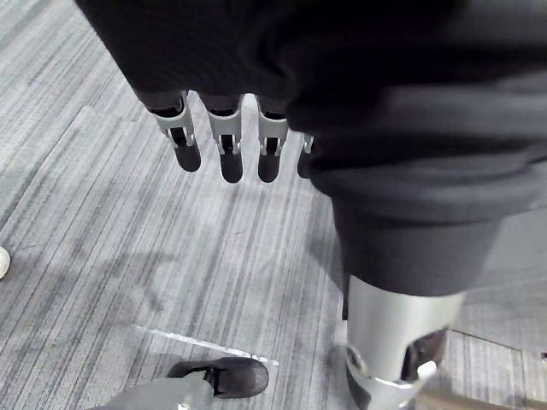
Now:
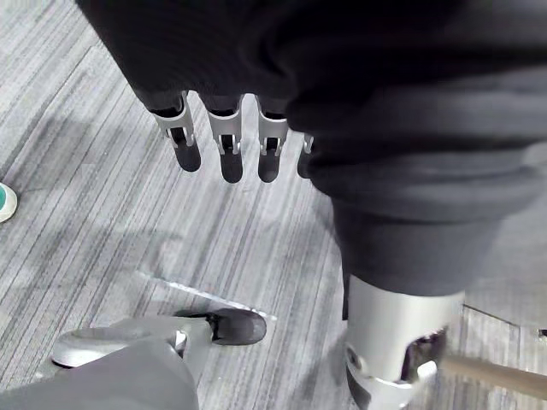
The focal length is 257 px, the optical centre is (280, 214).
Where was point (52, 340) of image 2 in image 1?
[47, 404]
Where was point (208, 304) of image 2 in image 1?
[207, 353]
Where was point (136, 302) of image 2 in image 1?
[132, 357]
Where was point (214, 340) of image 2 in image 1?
[215, 395]
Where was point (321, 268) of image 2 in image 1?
[319, 306]
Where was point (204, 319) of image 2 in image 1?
[204, 374]
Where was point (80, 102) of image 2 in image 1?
[74, 159]
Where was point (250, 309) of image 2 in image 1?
[251, 356]
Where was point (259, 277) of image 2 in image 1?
[257, 320]
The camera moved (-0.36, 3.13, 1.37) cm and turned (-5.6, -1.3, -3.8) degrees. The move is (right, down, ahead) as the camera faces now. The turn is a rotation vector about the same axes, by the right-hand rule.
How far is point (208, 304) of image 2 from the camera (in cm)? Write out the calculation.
Same point in image 1: (207, 353)
Lens distortion: small
With the camera's turn undone = (207, 353) rotated by (5.6, 1.3, 3.8) degrees = (209, 317)
Disparity in y = 317 - 304 = 13 px
Pixels from centre = 317 - 214 = 103 px
Depth = (focal length · move down - pixels from centre · move ahead) / disparity = (257 · 3.13 - 103 · 1.37) / 13 = (804.41 - 141.11) / 13 = 663.3 / 13 = 51.0 cm
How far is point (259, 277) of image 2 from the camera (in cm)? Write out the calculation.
Same point in image 1: (257, 320)
Lens distortion: small
With the camera's turn undone = (257, 320) rotated by (5.6, 1.3, 3.8) degrees = (258, 290)
Disparity in y = 290 - 277 = 13 px
Pixels from centre = 290 - 214 = 76 px
Depth = (focal length · move down - pixels from centre · move ahead) / disparity = (257 · 3.13 - 76 · 1.37) / 13 = (804.41 - 104.12) / 13 = 700.29 / 13 = 53.9 cm
